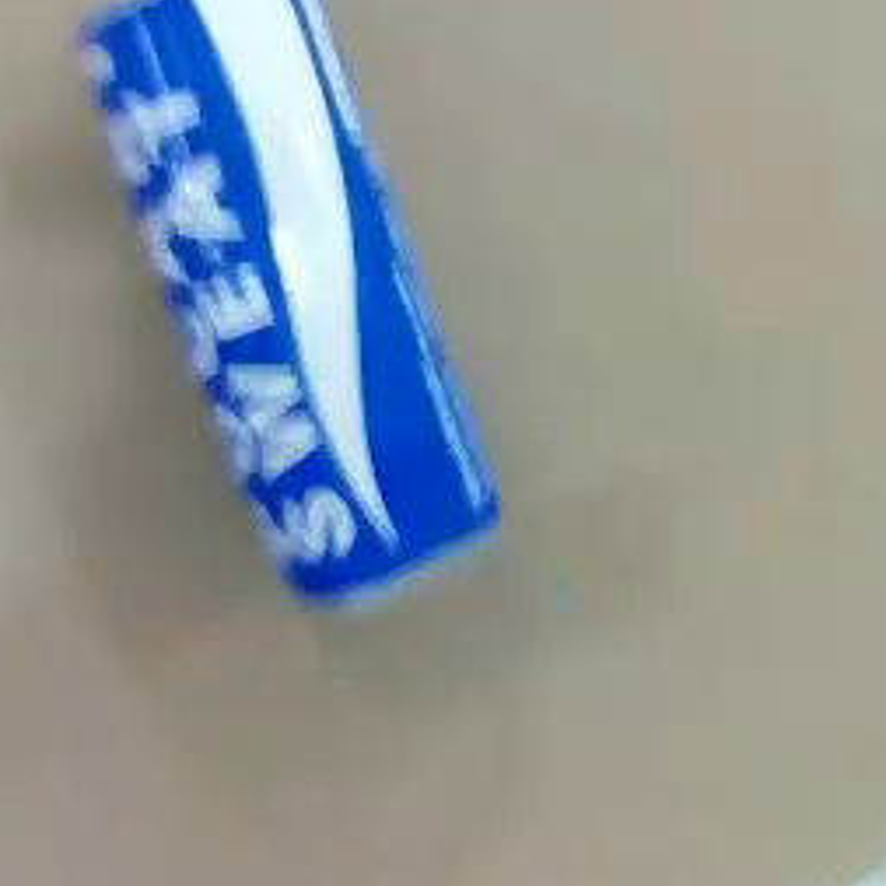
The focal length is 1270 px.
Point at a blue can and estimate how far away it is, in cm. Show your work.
Position in the image: (236, 127)
Edge pixels: (171, 314), (402, 231)
Span in pixels = sqrt((402 - 171)^2 + (314 - 231)^2) = 245 px
Actual span ≈ 4.9 cm
Depth = focal length * actual span / span in pixels = 1270 * 4.9 / 245 = 25.4 cm
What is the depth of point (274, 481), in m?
0.25
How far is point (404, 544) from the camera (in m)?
0.26
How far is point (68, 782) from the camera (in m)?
0.27
